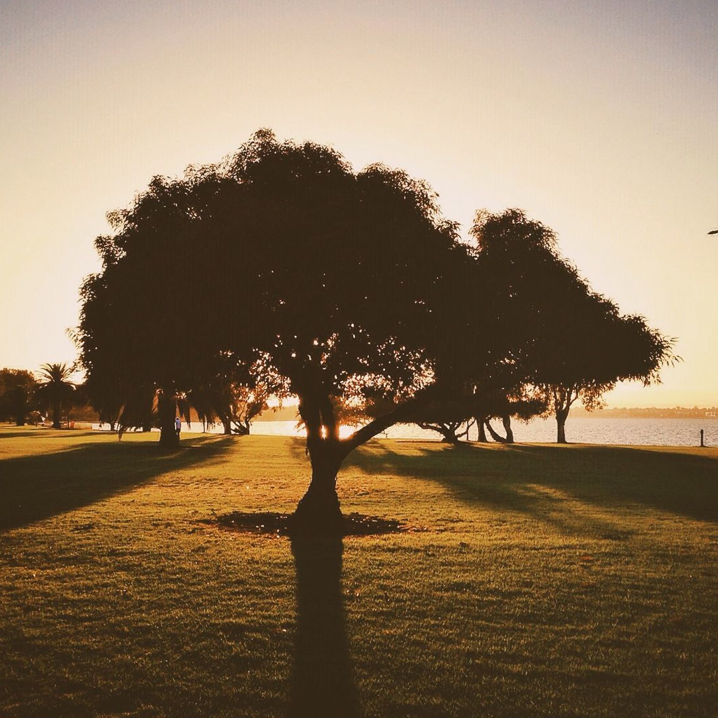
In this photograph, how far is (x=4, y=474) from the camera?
90.6 ft

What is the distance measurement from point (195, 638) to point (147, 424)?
70681mm

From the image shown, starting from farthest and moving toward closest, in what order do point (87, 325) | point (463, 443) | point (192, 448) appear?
point (463, 443) > point (192, 448) > point (87, 325)

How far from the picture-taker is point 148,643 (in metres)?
7.59

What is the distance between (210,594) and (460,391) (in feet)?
31.1

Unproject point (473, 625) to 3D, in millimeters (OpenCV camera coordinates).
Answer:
(1600, 3746, 8475)

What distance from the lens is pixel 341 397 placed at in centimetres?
1848

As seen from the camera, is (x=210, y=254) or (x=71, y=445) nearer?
(x=210, y=254)

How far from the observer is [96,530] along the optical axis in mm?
14882

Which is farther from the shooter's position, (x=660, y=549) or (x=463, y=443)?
(x=463, y=443)

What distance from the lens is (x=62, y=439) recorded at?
6047 centimetres

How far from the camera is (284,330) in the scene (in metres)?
14.4

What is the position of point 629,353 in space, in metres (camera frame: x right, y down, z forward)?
(7.19, -0.15, 16.31)

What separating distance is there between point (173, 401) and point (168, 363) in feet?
101

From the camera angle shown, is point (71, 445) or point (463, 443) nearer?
point (71, 445)

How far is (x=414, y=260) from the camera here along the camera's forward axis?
14.0 meters

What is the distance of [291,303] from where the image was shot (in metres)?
13.9

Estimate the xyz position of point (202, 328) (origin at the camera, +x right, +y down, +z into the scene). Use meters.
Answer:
(-3.62, -0.72, 13.79)

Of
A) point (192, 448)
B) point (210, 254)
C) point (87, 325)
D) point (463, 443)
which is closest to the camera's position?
point (210, 254)

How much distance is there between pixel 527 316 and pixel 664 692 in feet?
33.4

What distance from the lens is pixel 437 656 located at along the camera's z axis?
24.2 feet

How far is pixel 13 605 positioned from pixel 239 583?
139 inches

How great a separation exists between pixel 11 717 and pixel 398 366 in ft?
36.4
